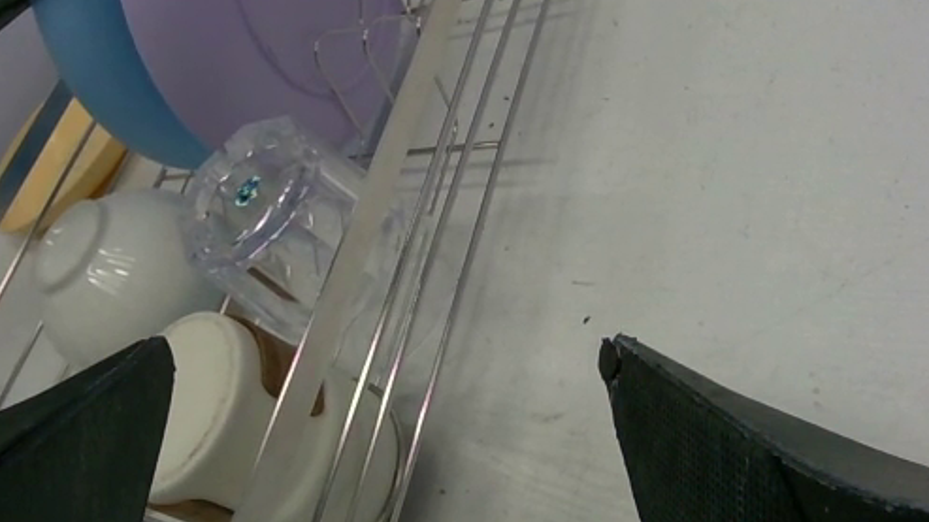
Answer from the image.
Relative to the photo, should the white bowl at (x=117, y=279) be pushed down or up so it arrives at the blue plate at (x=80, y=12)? Up.
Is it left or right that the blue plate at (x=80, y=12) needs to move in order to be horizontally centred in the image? Right.
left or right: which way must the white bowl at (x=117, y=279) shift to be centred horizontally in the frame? Right.
